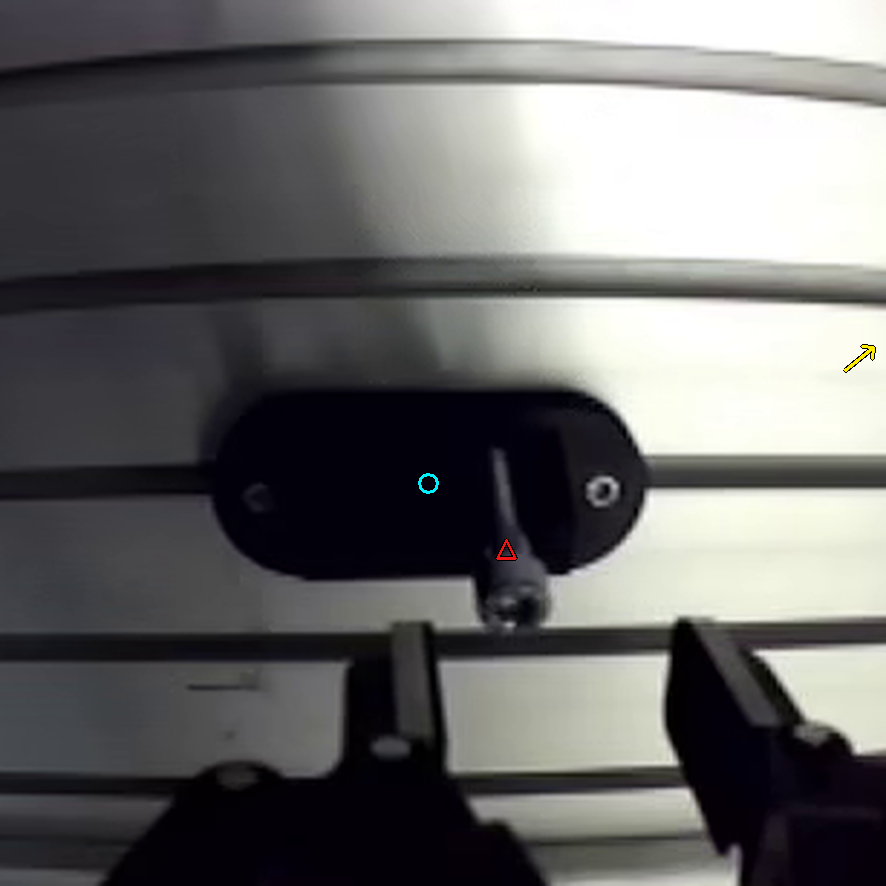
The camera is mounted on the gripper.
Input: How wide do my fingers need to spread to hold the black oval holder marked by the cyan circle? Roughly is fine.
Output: 4 centimeters
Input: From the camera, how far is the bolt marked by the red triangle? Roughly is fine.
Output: 23 centimeters
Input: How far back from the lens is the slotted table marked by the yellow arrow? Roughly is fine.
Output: 25 centimeters
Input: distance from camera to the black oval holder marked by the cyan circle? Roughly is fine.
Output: 26 centimeters
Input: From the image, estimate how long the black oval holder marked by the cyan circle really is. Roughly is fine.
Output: 11 centimeters
